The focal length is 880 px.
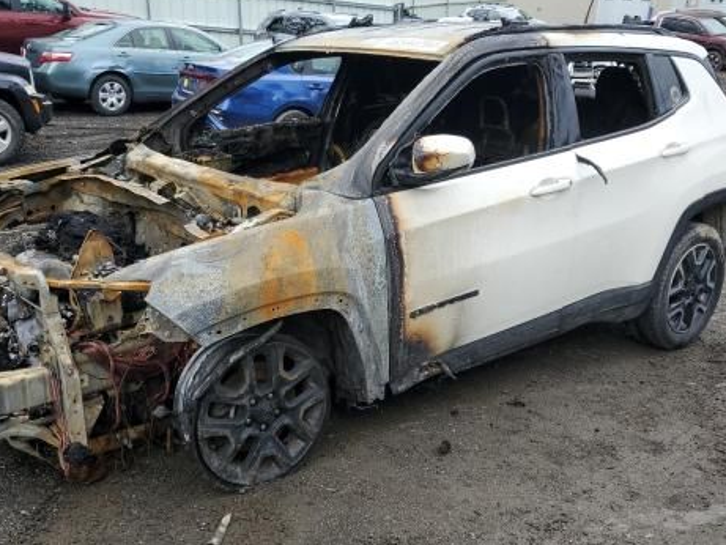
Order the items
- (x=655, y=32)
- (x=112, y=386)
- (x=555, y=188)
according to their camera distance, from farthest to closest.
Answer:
(x=655, y=32) → (x=555, y=188) → (x=112, y=386)

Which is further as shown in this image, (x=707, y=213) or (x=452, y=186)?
(x=707, y=213)

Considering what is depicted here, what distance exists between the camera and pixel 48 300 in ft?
10.3

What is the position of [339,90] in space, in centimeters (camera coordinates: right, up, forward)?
(-14, 110, 534)

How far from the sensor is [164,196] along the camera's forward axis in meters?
4.13

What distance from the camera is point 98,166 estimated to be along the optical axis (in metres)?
4.61

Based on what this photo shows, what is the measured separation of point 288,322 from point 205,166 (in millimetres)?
1302

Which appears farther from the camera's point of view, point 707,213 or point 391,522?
point 707,213

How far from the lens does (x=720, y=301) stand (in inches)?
244

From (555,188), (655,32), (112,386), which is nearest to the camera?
(112,386)

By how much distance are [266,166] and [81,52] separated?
9097 millimetres

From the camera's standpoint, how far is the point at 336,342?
3701 mm

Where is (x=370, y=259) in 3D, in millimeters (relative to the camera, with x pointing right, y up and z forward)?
(31, 54, 3545)

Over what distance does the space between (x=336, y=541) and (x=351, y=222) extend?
1.23 m

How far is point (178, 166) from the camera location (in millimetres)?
4234

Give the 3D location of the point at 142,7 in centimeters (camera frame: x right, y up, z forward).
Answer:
(-542, 652, 2141)

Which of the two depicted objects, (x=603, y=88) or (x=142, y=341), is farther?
(x=603, y=88)

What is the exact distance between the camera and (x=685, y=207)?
4.79 meters

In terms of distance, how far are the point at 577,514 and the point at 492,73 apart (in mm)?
2185

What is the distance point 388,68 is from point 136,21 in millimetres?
10074

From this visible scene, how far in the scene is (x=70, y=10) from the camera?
1515 centimetres

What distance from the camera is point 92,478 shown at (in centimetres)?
358

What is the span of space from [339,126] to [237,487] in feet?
8.40
